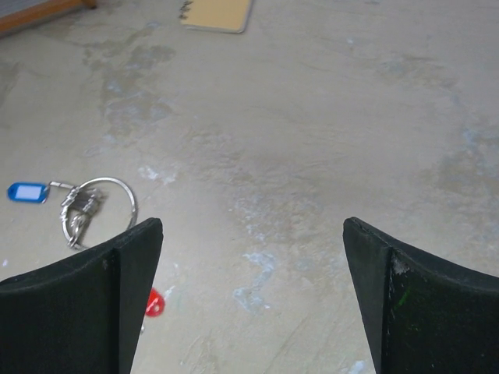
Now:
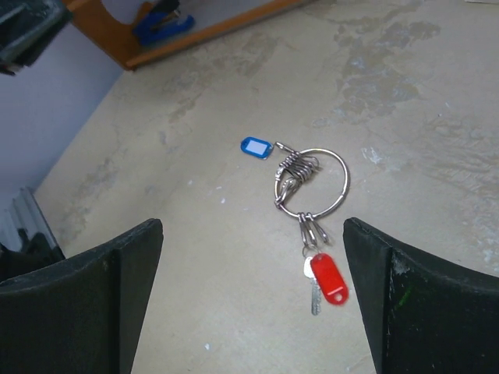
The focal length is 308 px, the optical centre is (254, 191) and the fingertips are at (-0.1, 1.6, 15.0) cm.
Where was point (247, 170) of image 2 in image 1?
[25, 220]
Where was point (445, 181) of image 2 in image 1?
[209, 180]
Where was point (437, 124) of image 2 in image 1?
[192, 134]
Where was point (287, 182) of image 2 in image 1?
[75, 220]
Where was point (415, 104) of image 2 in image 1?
[172, 120]
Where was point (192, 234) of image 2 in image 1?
out of view
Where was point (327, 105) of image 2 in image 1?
[95, 132]
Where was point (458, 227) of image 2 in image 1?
[227, 214]
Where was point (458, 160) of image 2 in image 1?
[213, 161]
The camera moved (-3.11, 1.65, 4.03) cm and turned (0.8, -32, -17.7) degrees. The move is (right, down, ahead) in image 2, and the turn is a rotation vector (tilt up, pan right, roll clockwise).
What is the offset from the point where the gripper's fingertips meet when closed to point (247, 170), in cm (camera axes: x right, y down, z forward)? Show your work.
Match in image 1: (25, 220)
Lens distortion: small, but there's too little parallax to triangulate reliably
Depth by eye ≈ 38.7 cm
Right of the camera = (x − centre x) × depth ÷ focal length = (247 − 254) × 38.7 ÷ 308 = -0.9 cm
Down from the camera = (y − centre y) × depth ÷ focal length = (170 − 191) × 38.7 ÷ 308 = -2.6 cm
Offset = (right, down, depth) − fingertips = (-0.9, -2.6, 38.7) − (-0.1, 1.6, 15.0) = (-0.8, -4.2, 23.7) cm
Is that point where the fingertips would close? no
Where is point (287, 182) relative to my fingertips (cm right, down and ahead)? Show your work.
Match in image 1: (75, 220)
Lens distortion: small, but there's too little parallax to triangulate reliably
Depth by eye ≈ 34.0 cm
Right of the camera = (x − centre x) × depth ÷ focal length = (287 − 254) × 34.0 ÷ 308 = 3.6 cm
Down from the camera = (y − centre y) × depth ÷ focal length = (182 − 191) × 34.0 ÷ 308 = -1.0 cm
Offset = (right, down, depth) − fingertips = (3.6, -1.0, 34.0) − (-0.1, 1.6, 15.0) = (3.7, -2.6, 19.0) cm
Is that point where the fingertips would close? no
